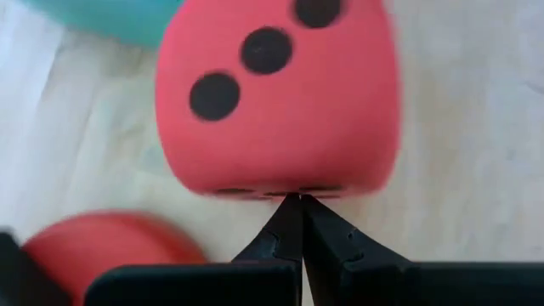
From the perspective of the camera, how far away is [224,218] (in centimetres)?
15.7

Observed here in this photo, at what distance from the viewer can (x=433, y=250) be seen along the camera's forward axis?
0.441 feet

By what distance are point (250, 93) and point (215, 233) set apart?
102 millimetres

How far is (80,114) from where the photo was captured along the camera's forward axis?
0.192 meters

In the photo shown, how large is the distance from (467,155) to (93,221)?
7.85 inches

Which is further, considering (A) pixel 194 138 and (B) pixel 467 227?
(B) pixel 467 227

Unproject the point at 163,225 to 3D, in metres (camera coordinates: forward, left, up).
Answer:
(0.151, 0.061, -0.039)

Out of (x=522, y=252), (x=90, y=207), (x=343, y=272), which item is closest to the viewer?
(x=343, y=272)

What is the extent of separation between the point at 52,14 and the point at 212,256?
8.23 inches

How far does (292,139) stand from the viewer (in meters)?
0.076

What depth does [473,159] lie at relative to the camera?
140 millimetres

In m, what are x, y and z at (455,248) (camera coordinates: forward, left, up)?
(0.133, -0.088, -0.045)

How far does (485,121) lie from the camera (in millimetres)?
143

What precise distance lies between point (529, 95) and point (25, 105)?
32.4 centimetres

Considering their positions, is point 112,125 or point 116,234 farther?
point 112,125

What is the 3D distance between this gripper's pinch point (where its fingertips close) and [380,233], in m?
0.058

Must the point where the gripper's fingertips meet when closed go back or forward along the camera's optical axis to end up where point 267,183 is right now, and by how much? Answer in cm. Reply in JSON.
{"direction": "back", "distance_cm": 2.8}

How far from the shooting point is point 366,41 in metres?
0.079

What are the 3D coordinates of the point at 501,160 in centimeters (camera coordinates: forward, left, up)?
(13.8, -11.5, -0.2)

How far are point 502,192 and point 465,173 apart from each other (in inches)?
0.72

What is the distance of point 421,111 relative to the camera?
0.150m

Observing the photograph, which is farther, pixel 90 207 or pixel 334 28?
pixel 90 207

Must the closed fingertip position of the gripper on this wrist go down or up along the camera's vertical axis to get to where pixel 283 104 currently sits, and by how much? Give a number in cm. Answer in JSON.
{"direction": "up", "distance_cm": 3.3}

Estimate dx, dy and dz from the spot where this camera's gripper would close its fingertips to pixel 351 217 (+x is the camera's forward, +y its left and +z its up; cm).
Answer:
(3.5, -3.1, -1.3)

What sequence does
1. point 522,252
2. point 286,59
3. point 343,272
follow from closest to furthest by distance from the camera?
point 343,272 → point 286,59 → point 522,252

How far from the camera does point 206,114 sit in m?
0.080

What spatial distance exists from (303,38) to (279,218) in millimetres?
53
